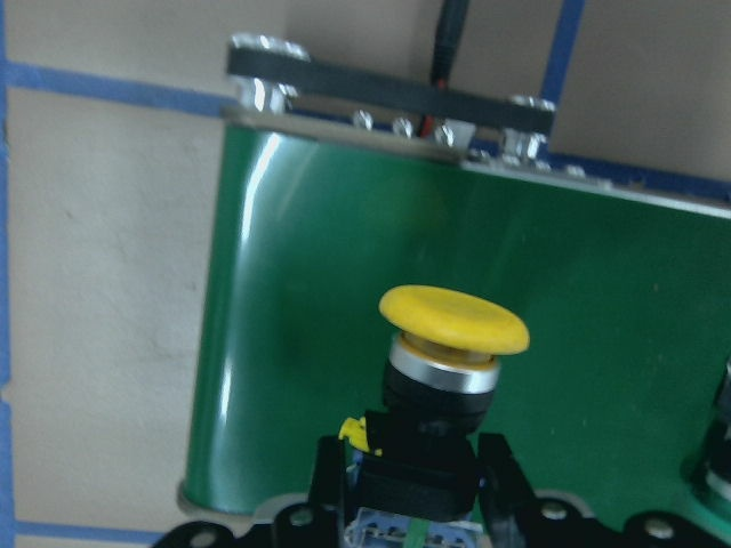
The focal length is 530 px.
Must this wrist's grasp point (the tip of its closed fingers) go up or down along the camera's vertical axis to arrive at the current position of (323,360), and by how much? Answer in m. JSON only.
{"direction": "up", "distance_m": 0.027}

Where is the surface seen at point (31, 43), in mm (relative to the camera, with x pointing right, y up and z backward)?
(-139, 96, -218)

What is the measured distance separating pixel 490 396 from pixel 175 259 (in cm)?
16.8

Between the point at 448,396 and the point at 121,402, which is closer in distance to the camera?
the point at 448,396

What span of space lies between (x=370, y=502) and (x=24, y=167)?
0.211m

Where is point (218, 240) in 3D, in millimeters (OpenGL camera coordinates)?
(-51, 12, -180)

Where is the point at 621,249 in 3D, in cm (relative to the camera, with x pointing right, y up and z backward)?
(9.1, 1.0, -19.0)

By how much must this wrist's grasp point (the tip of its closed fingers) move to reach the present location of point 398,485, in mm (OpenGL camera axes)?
(-5, 7, 34)

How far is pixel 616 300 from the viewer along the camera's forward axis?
0.643 feet

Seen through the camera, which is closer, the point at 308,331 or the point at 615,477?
the point at 308,331

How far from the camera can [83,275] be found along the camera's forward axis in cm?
24.9

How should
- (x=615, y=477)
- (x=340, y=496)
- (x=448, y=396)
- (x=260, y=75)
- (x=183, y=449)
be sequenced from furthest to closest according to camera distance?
(x=183, y=449)
(x=615, y=477)
(x=260, y=75)
(x=448, y=396)
(x=340, y=496)

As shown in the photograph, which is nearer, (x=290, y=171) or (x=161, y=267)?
(x=290, y=171)

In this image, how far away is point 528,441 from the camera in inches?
8.28

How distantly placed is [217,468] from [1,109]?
0.177 m

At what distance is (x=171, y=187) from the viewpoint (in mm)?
239

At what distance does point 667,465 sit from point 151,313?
0.788ft

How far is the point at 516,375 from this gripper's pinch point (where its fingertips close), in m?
0.063

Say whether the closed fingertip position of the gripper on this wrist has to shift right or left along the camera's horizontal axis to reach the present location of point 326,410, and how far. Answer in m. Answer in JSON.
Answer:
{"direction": "left", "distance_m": 0.028}

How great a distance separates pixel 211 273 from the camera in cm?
18.4

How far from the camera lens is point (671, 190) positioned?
258 millimetres

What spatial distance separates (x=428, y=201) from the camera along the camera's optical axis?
0.587 feet

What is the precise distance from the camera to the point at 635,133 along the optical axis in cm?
24.9

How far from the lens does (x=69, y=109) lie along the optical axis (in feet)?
0.743

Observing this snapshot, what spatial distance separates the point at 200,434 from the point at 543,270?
0.141m

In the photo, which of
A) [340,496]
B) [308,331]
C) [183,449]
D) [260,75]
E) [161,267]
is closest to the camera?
[340,496]

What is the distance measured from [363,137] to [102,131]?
0.130m
